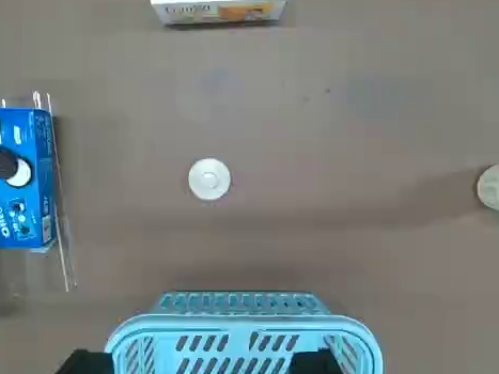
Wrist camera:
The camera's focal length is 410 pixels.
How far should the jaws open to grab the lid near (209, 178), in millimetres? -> 62
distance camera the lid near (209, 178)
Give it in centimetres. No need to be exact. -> 60
